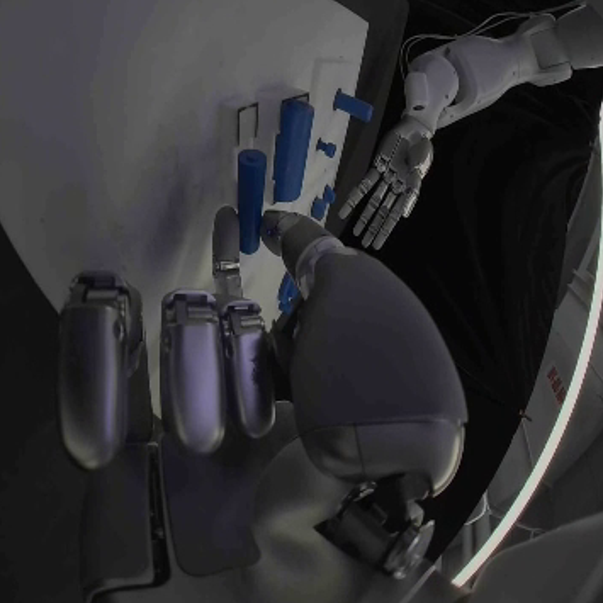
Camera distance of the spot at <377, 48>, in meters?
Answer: It's about 0.297 meters away.
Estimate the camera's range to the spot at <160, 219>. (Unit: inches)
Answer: The spot at <160, 219> sits about 4.0 inches away.
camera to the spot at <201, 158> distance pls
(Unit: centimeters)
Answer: About 10.9 centimeters.
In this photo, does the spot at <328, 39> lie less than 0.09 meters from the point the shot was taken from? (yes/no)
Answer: No
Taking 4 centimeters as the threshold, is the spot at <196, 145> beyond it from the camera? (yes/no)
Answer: Yes
